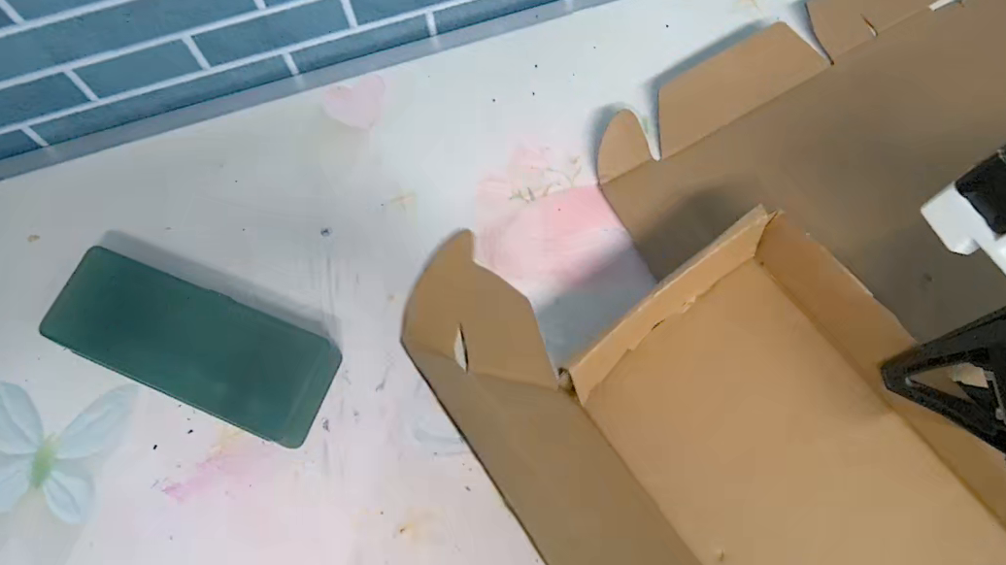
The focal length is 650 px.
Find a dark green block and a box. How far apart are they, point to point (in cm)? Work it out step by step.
Dark green block: at (217, 354), depth ≈ 43.0 cm
Box: at (716, 476), depth ≈ 40.7 cm
Offset across the image ≈ 32.8 cm
Depth offset = 43.0 - 40.7 = 2.3 cm
Distance = sqrt(offset across the image^2 + depth offset^2) = sqrt(32.8^2 + 2.3^2) = 32.9 cm
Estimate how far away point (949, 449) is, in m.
0.39
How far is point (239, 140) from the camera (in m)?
0.53
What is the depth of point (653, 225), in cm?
47.3
